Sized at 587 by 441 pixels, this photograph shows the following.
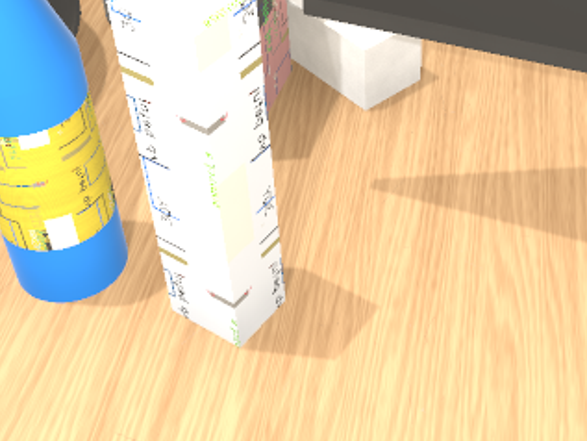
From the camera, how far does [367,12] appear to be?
497mm

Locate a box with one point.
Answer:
[204, 143]

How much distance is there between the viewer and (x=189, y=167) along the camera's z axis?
447 mm

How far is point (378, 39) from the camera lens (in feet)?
2.044

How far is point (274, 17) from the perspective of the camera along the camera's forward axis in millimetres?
631

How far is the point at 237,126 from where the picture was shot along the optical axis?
43.9 cm

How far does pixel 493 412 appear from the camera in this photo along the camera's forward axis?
486 millimetres
